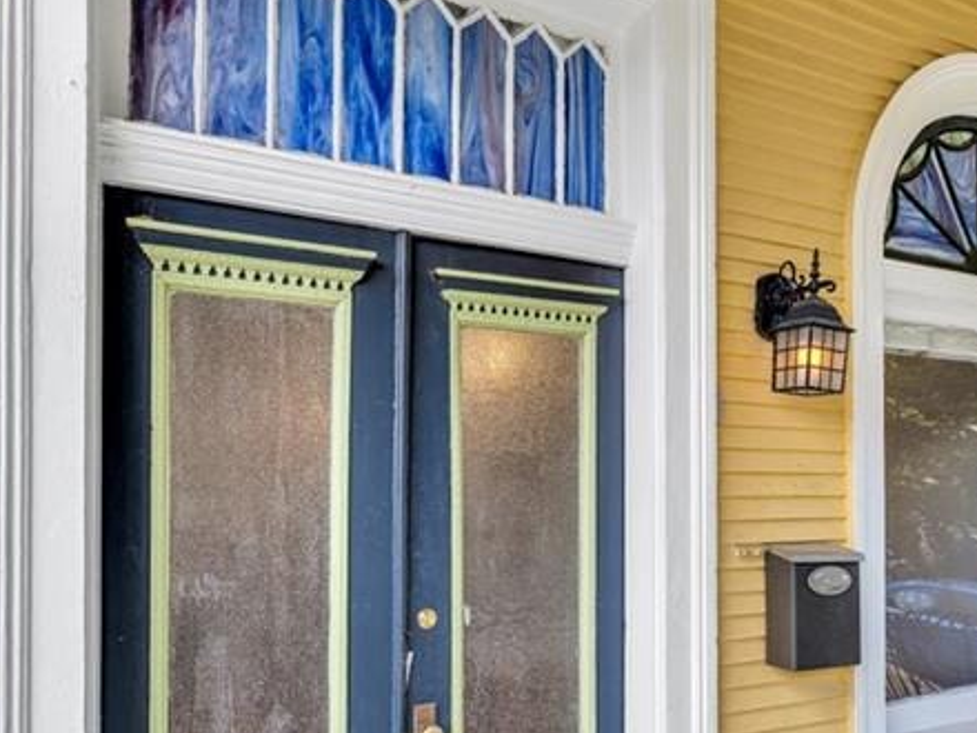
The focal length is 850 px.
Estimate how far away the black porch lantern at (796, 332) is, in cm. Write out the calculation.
Edge pixels: (785, 260), (825, 396)
Physical span ≈ 37.6 cm
Span in the image = √((825 − 785)² + (396 − 260)²) = 142 px
Depth = focal length × physical span ÷ span in the image = 850 × 37.6 ÷ 142 = 225.1 cm
